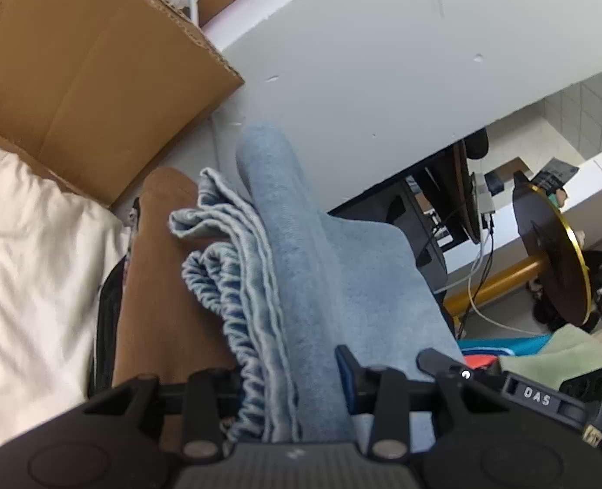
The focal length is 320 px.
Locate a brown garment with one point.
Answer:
[159,303]

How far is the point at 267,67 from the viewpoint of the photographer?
26.6 cm

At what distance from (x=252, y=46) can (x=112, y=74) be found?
124 mm

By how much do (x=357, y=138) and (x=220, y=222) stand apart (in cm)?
22.4

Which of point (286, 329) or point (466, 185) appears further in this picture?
point (466, 185)

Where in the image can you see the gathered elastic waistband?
(233, 303)

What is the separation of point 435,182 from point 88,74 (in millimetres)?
697

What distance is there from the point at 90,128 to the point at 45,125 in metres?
0.055

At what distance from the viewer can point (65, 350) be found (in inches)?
7.58

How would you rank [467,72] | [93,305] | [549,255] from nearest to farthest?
[93,305], [467,72], [549,255]

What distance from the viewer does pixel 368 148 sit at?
0.345 metres

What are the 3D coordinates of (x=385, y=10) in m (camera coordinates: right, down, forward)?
(0.078, -0.220, 0.231)

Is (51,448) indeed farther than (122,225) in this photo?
No

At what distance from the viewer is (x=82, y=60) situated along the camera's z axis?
7.49 inches

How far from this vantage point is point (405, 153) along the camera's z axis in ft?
1.162

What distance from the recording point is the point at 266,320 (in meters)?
0.133

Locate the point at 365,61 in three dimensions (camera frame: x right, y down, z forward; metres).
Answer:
(0.062, -0.179, 0.270)

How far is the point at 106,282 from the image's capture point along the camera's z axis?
0.239 m

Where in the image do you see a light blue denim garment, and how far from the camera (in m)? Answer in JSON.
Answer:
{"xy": [299, 250], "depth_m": 0.142}

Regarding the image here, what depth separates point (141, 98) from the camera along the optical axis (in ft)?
0.743

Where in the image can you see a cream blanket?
(16, 285)
